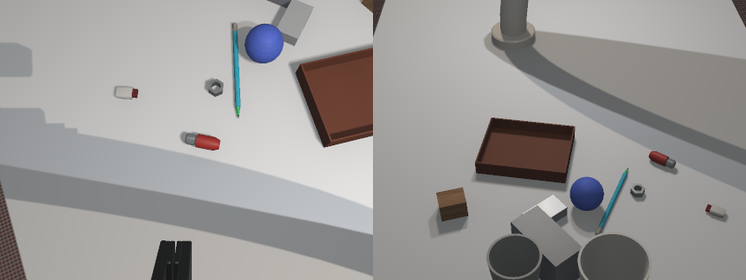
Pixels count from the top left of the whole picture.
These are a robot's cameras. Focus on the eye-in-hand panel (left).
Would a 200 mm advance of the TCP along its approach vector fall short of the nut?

Yes.

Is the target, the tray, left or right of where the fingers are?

Right.

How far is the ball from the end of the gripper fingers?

331 mm.

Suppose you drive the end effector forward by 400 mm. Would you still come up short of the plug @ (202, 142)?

No.

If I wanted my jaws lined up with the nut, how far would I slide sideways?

30 mm to the right.

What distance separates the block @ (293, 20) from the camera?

435 mm.

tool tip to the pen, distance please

342 mm.

